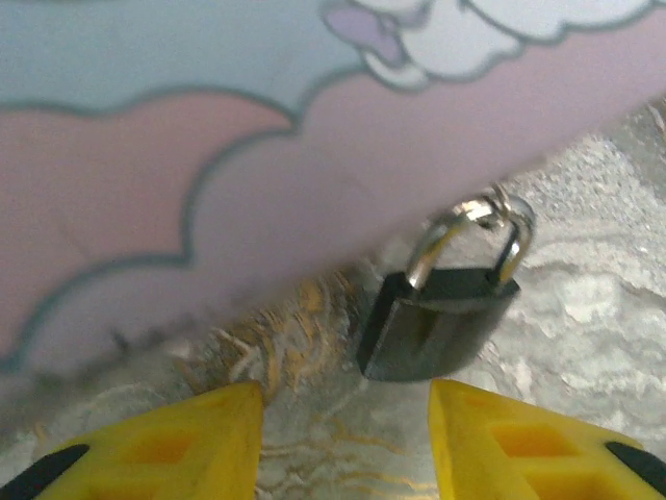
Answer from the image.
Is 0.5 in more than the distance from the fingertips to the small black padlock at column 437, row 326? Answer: no
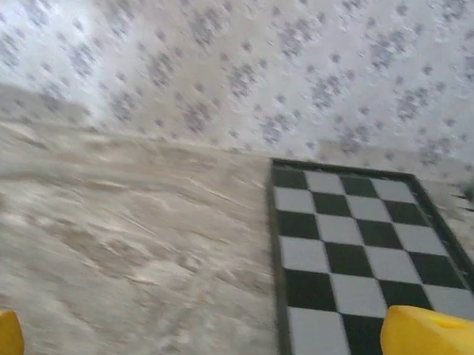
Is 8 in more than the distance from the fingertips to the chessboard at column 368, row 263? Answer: no
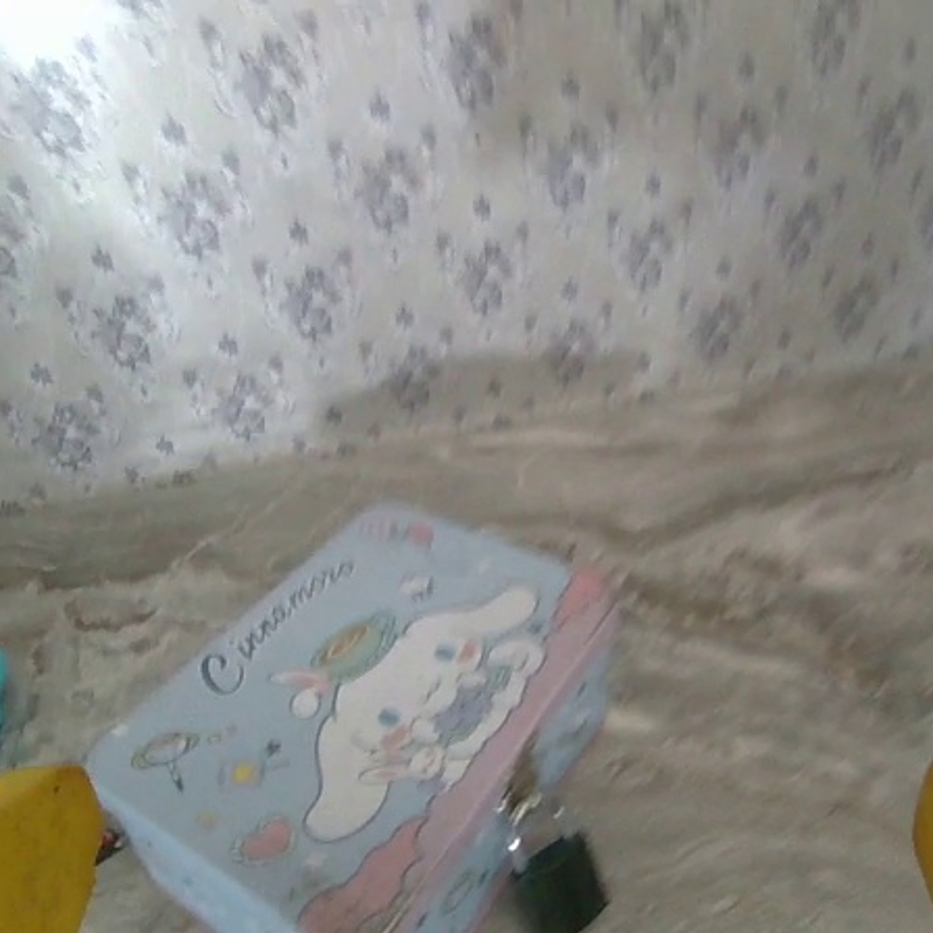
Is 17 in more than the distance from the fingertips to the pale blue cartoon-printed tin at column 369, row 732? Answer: yes
